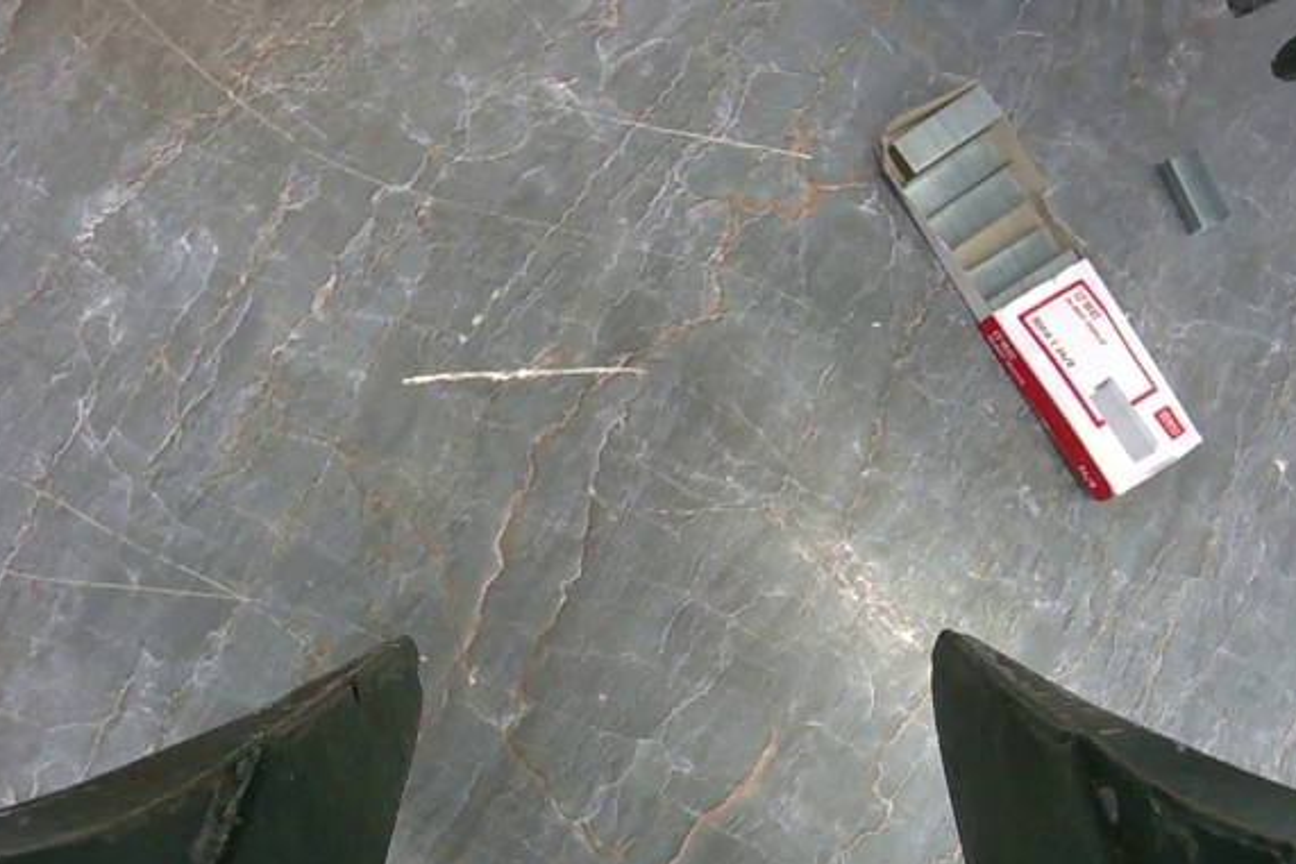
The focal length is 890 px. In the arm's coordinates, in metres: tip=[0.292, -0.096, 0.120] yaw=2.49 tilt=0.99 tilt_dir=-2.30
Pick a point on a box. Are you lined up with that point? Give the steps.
Box: at (1063, 339)
Going straight down, the gripper lands at: (629, 658)
Error right in the image ≈ 0.133 m
Error up in the image ≈ 0.098 m
Image right, in the arm's axes = (cos(yaw), sin(yaw)) = (cos(2.49), sin(2.49)) = (-0.795, 0.606)
Image up, in the arm's axes = (-sin(yaw), cos(yaw)) = (-0.606, -0.795)
Move = error right × image right + error up × image up = 0.133 × (-0.795, 0.606) + 0.098 × (-0.606, -0.795) = (-0.165, 0.003) m
New position = tip + move = (0.292, -0.096) + (-0.165, 0.003) = (0.127, -0.093) m
Distance to move = √((-0.165)² + 0.003²) = 0.165 m
Lined up (within 0.02 m)? 0.165 ≥ 0.02, so no
